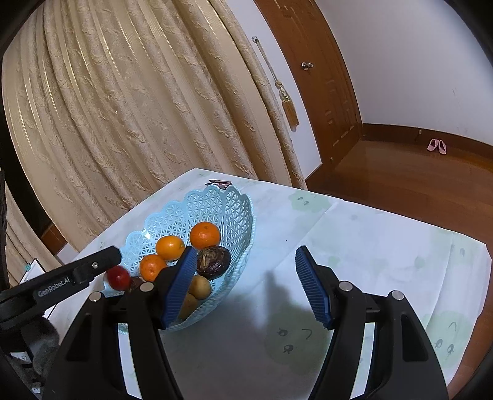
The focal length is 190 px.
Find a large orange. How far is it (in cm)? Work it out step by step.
Pixel: (204, 235)
Edge pixels: (189, 239), (219, 230)
Apparent span = √((219 - 189)² + (239 - 230)²) = 31 px
True span ≈ 3.8 cm
Depth = focal length × true span / apparent span = 190 × 3.8 / 31 = 23.3 cm
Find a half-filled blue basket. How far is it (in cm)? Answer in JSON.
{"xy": [228, 209], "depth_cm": 24.0}
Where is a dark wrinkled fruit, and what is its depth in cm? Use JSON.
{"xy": [214, 258], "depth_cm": 18.7}
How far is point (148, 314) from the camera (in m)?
0.056
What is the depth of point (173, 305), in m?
0.073
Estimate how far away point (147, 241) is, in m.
0.261
